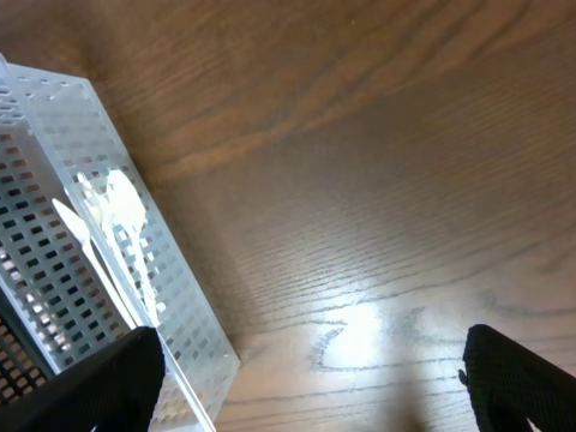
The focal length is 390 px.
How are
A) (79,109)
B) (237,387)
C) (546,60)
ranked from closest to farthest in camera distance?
(546,60) → (79,109) → (237,387)

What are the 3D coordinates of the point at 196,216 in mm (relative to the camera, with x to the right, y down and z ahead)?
(-86, 1, 373)

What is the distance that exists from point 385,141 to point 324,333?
0.614ft

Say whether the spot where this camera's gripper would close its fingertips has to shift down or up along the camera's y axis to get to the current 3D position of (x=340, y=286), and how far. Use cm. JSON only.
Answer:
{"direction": "down", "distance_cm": 2.9}

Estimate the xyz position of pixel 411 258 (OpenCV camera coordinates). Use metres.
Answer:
(0.105, 0.036, 0.328)

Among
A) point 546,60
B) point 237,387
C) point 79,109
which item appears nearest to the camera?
point 546,60

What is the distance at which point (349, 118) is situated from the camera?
31.1 centimetres

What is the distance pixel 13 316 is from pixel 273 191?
1.136ft

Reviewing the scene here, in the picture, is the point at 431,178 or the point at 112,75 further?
the point at 112,75

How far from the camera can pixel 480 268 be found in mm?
314

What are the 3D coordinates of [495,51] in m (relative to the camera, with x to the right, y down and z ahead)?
(0.149, -0.119, 0.271)

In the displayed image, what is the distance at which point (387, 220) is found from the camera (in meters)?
0.325

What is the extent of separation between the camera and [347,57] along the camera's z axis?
0.982 feet

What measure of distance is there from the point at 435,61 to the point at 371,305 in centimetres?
20.9

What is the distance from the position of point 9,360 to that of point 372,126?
46.1cm

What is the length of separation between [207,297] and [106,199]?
0.447 ft

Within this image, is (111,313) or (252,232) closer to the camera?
(252,232)

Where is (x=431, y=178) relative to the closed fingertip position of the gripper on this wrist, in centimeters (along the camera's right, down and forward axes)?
(11.1, -6.5, 21.2)

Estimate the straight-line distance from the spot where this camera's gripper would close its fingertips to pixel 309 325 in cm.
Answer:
28.7

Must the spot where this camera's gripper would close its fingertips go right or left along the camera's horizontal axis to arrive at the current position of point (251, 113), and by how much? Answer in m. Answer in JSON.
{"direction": "left", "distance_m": 0.035}

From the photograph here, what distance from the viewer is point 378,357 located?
0.361 metres

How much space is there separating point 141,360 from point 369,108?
0.267 m

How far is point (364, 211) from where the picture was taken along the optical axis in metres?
0.329

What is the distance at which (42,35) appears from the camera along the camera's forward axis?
36.6 centimetres

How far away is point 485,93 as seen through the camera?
0.280 metres

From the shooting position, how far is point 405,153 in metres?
0.307

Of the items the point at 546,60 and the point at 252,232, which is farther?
the point at 252,232
